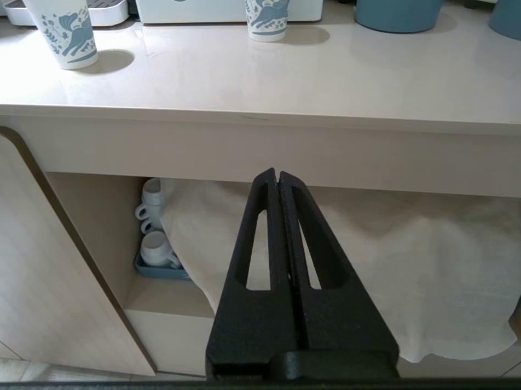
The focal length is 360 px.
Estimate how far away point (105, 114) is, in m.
0.387
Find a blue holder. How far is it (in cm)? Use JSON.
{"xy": [403, 15], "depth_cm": 48.8}
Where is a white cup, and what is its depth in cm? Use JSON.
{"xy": [157, 254], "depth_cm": 76.2}
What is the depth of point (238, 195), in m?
0.705
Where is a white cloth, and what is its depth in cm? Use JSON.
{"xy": [439, 255], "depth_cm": 63.1}
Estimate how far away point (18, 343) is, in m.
0.940
